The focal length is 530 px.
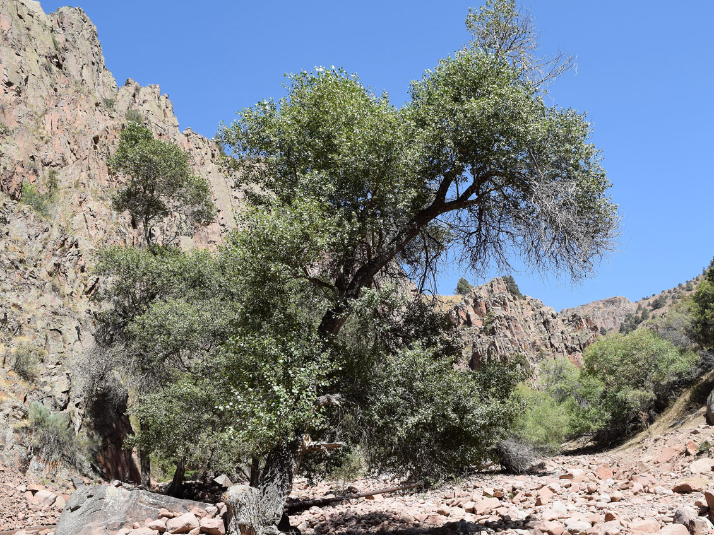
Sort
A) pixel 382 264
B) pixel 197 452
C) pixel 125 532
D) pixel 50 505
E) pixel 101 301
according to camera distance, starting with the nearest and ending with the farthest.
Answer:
pixel 125 532 < pixel 382 264 < pixel 50 505 < pixel 197 452 < pixel 101 301

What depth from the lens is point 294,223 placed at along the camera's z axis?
1014cm

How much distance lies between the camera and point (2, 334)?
19.4m

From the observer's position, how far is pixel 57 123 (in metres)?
37.8

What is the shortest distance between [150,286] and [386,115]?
858 inches

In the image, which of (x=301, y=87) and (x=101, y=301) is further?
(x=101, y=301)

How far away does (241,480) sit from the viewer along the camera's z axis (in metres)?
23.4

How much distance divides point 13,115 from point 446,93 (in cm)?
3314

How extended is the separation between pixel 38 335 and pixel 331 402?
52.8ft

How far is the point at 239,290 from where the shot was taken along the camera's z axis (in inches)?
640

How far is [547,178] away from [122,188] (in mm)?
36416

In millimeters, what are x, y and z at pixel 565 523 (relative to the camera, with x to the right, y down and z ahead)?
(4615, 5682, 11726)

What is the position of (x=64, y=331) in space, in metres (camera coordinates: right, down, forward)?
(-12.63, 2.77, 22.92)

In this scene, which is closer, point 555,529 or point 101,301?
point 555,529

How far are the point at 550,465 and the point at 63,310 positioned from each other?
25743mm

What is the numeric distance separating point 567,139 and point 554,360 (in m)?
44.1

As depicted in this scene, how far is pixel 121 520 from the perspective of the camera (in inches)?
407

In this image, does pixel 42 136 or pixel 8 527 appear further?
pixel 42 136

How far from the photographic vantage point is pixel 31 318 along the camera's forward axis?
21468mm

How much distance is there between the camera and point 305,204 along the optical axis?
34.4ft

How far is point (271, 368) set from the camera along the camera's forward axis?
9.83 m

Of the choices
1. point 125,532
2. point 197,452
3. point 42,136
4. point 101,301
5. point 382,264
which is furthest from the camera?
point 42,136

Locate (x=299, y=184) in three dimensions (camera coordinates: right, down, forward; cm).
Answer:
(-124, -180, 1150)
